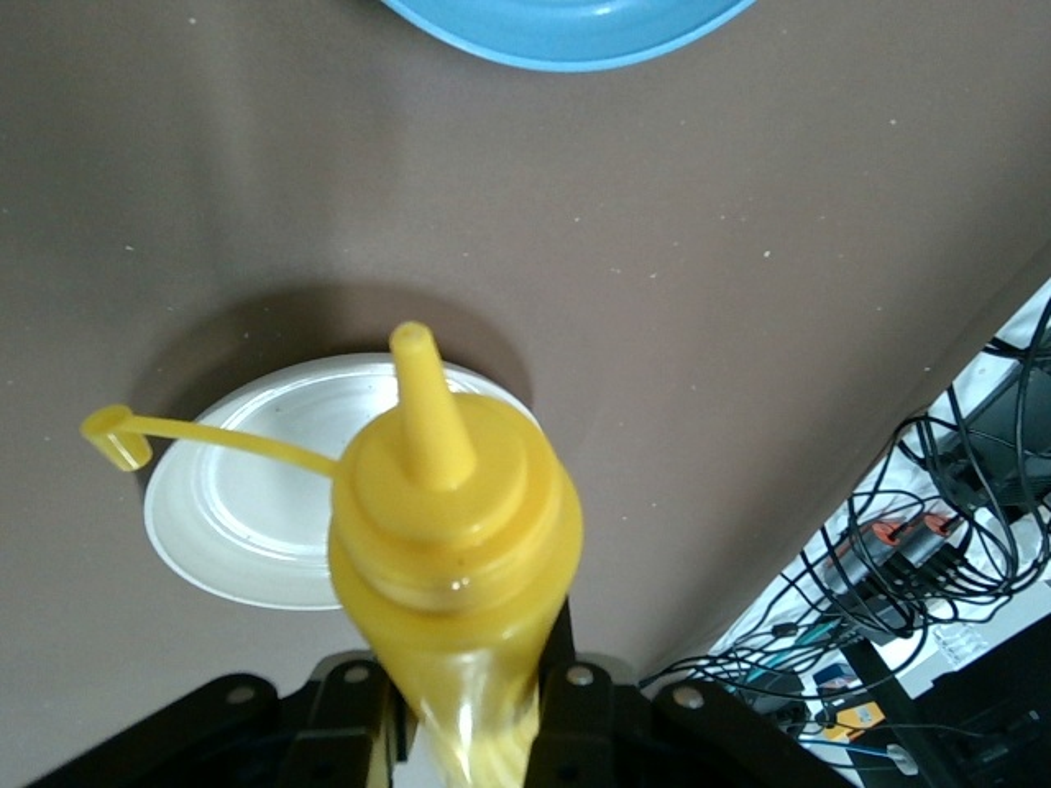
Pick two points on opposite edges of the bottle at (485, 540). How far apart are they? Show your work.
Real size ≈ 4.5 cm
Endpoints: (353, 621), (573, 488)
Size in pixels = √((573 - 353)² + (621 - 488)²) = 257 px
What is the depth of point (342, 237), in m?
0.25
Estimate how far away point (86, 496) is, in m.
0.30
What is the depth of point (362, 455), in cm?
10.6
